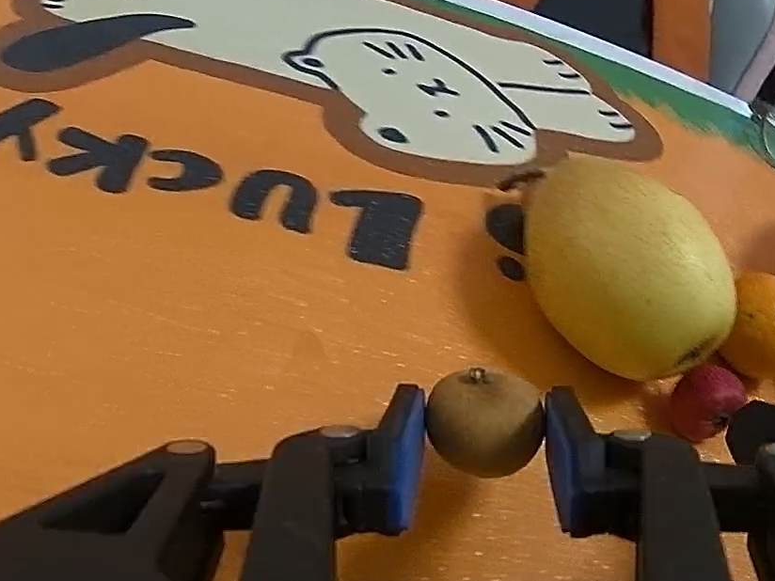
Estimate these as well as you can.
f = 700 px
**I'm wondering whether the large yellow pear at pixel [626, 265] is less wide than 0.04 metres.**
no

